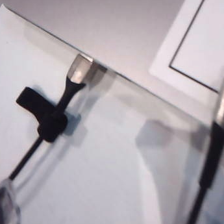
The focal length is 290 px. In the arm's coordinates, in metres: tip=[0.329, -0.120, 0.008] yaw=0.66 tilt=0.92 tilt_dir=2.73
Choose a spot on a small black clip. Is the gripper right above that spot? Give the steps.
Small black clip: at (43, 112)
Spot straight below the gripper: (185, 185)
Error right in the picture: about -0.094 m
Error up in the picture: about 0.037 m
Picture right, in the arm's axes = (cos(yaw), sin(yaw)) = (cos(0.66), sin(0.66)) = (0.790, 0.613)
Picture up, in the arm's axes = (-sin(yaw), cos(yaw)) = (-0.613, 0.790)
Move = error right * picture right + error up * picture up = -0.094 * (0.790, 0.613) + 0.037 * (-0.613, 0.790) = (-0.097, -0.028) m
New position = tip + move = (0.329, -0.120) + (-0.097, -0.028) = (0.232, -0.148) m
Length of the move = sqrt((-0.097)^2 + (-0.028)^2) = 0.101 m
Lined up (within 0.02 m)? 0.101 >= 0.02, so no
